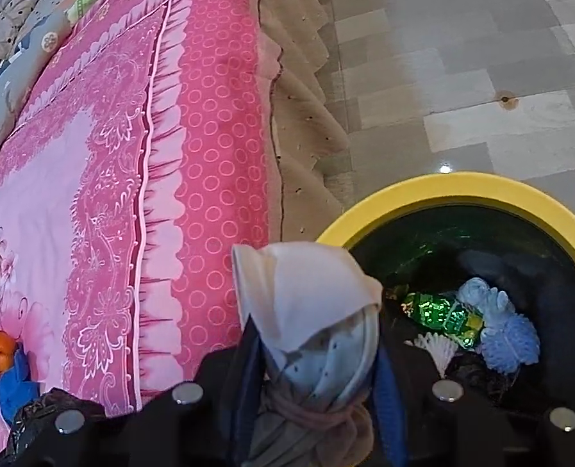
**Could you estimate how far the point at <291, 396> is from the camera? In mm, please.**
Approximately 97 millimeters.

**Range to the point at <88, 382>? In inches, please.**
Approximately 12.3 inches.

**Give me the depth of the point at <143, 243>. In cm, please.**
Approximately 34.6 centimeters.

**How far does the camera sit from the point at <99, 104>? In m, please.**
Approximately 0.464 meters.

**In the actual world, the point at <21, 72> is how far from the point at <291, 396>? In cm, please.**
Approximately 92.7 centimeters.

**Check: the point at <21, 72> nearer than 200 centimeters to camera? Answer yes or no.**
Yes.

